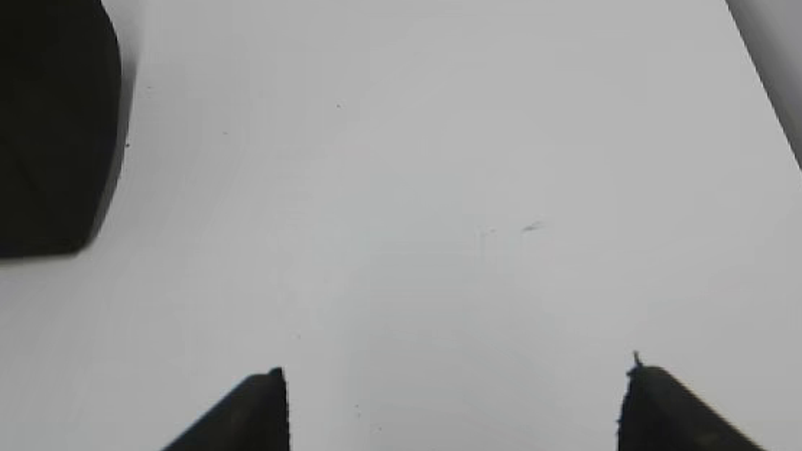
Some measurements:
| tip-to-bag at pixel (52, 104) offset | Left by 18.9 cm, then up by 0.8 cm, then forward by 25.1 cm. |
